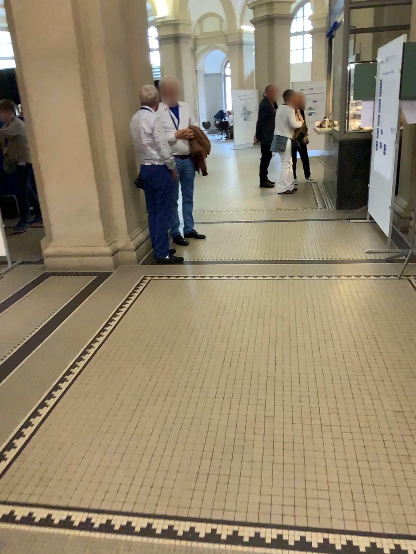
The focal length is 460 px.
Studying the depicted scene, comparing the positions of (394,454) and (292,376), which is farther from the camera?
(292,376)

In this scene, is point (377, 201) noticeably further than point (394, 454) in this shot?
Yes

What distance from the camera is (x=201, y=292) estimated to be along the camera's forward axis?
3.87 m

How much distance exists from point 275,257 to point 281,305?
1.14 meters

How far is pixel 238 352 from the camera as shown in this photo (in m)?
2.88

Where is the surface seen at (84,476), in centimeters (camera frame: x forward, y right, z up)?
(197, -53, -86)

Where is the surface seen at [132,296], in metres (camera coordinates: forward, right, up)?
(3.86, -0.64, -0.18)

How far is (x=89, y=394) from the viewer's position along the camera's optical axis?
8.36ft

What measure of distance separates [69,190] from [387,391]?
131 inches

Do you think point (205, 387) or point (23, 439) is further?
point (205, 387)

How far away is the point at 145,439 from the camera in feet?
7.12

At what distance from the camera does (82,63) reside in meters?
4.03

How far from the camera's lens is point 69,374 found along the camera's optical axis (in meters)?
2.75

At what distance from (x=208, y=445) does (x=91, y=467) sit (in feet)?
1.71

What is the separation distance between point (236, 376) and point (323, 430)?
2.05 ft

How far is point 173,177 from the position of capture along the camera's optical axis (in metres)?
4.48

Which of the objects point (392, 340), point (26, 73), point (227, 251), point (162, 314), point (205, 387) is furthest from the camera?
point (227, 251)

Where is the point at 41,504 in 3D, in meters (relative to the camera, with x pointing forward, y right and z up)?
(1.83, -0.67, -0.91)

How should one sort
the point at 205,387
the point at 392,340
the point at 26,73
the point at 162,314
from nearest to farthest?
the point at 205,387
the point at 392,340
the point at 162,314
the point at 26,73

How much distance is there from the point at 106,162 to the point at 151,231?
0.78 m

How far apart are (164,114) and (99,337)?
2312 millimetres

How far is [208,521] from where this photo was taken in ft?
5.61

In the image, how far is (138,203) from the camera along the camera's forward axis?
499cm
